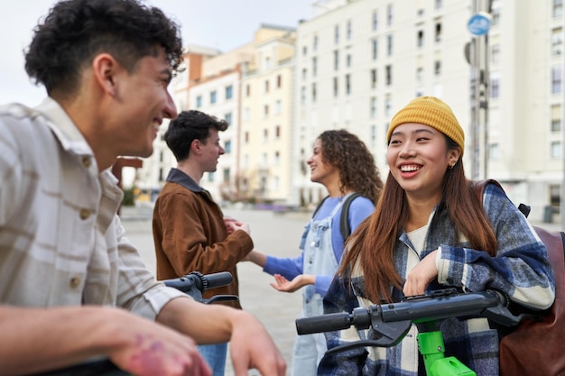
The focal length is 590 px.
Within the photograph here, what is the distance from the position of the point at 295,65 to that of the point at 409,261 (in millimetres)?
57181

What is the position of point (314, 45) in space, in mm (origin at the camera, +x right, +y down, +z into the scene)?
(3067, -13649, 56250)

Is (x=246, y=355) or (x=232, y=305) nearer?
(x=246, y=355)

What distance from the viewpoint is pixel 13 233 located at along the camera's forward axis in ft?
3.51

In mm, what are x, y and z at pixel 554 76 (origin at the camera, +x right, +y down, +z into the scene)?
(17321, -7124, 37406)

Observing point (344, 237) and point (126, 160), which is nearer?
point (344, 237)

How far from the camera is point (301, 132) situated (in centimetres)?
5684

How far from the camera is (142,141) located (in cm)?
135

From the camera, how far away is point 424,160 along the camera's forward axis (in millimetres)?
2260

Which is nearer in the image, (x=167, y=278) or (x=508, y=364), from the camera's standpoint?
(x=508, y=364)

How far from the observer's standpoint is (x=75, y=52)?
1.29 meters

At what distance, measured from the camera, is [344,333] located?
2223 mm

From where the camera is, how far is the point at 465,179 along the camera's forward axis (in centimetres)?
228

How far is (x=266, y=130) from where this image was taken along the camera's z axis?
6200 centimetres

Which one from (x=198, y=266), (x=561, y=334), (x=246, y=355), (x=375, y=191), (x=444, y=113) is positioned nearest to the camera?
(x=246, y=355)

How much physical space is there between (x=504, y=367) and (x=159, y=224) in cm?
213

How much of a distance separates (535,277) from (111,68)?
1.44 m

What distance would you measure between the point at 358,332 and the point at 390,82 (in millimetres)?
47402

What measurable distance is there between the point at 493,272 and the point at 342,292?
0.60 m

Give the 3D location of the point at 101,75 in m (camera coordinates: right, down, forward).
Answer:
(-0.39, -0.24, 1.26)

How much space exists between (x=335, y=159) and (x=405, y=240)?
5.89 feet

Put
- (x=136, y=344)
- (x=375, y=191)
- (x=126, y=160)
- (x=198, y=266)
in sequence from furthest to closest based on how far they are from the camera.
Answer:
(x=126, y=160), (x=375, y=191), (x=198, y=266), (x=136, y=344)

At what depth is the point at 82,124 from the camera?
1.25 metres
